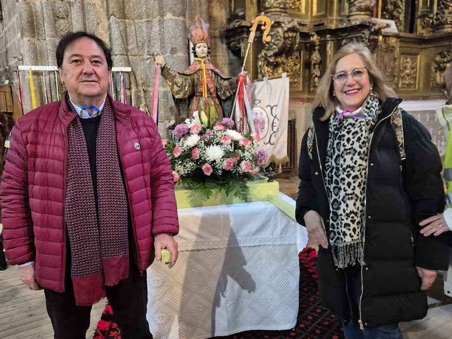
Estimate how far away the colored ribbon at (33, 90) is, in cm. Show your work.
Edge pixels: (29, 69), (35, 108)
Actual span ~ 37.0 cm
Span in pixels = sqrt((35 - 29)**2 + (108 - 69)**2) = 39 px
Focal length ~ 390 px
Depth = focal length * actual span / span in pixels = 390 * 37.0 / 39 = 370.0 cm
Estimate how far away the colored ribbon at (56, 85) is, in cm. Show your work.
Edge pixels: (56, 70), (58, 101)
Actual span ~ 34.3 cm
Span in pixels = sqrt((58 - 56)**2 + (101 - 70)**2) = 31 px
Depth = focal length * actual span / span in pixels = 390 * 34.3 / 31 = 431.5 cm
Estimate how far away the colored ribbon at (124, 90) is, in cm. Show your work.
Edge pixels: (122, 73), (124, 103)
Actual span ~ 34.1 cm
Span in pixels = sqrt((124 - 122)**2 + (103 - 73)**2) = 30 px
Depth = focal length * actual span / span in pixels = 390 * 34.1 / 30 = 443.3 cm
